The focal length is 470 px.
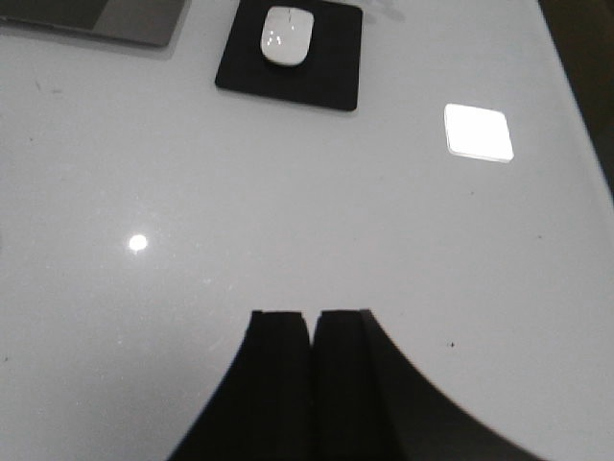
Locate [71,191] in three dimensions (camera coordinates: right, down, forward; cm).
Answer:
(-21.0, -2.5, 43.0)

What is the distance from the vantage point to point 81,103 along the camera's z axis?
1.618ft

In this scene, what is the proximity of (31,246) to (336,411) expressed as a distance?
388 mm

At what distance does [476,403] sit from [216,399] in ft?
1.13

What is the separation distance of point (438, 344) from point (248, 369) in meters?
0.34

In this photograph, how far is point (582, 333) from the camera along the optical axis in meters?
0.42

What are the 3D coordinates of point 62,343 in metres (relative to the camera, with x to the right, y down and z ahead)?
(-0.179, 0.092, 0.354)

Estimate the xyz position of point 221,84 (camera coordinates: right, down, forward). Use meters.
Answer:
(-0.094, -0.153, 0.536)

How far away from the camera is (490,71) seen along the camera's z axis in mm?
624

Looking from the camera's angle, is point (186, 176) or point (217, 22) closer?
point (186, 176)

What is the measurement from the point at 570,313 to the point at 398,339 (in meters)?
0.17

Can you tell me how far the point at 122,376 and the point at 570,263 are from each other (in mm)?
414

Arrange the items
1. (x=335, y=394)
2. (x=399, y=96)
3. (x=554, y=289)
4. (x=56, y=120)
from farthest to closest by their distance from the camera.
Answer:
(x=399, y=96), (x=56, y=120), (x=554, y=289), (x=335, y=394)

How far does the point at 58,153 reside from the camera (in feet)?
1.48

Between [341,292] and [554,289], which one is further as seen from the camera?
[554,289]

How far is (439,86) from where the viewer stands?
0.59m

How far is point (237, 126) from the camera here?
50.5 centimetres

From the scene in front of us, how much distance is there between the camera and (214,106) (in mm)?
518

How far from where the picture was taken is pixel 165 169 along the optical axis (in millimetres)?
459

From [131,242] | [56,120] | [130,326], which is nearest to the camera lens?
[130,326]

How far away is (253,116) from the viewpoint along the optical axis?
0.52m

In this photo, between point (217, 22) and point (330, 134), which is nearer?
point (330, 134)

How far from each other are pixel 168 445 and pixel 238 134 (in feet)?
0.98
